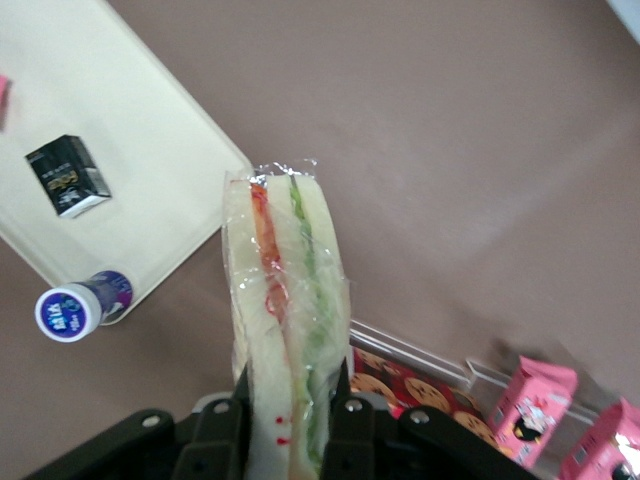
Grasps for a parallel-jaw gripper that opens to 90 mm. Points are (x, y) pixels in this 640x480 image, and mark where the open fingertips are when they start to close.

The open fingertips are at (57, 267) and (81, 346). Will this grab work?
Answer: Yes

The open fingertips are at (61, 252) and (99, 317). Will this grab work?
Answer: No

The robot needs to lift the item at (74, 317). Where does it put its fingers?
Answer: [[63, 273], [101, 337]]

